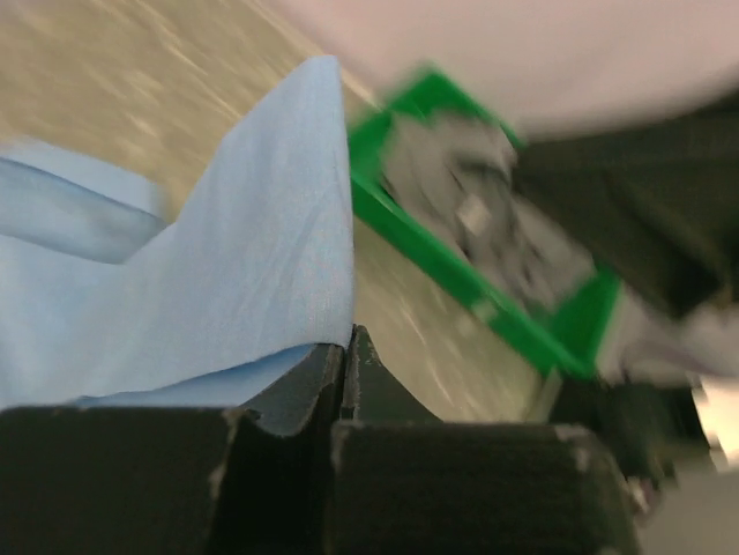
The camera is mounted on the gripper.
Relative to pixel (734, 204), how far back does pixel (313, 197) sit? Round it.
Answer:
approximately 4 centimeters
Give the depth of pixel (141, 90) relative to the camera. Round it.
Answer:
approximately 49 centimeters
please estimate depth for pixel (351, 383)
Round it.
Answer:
approximately 10 centimeters
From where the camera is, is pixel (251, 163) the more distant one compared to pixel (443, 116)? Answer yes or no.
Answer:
no
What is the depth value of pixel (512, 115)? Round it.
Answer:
approximately 59 centimeters
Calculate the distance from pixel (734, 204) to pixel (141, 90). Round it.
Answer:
approximately 54 centimeters
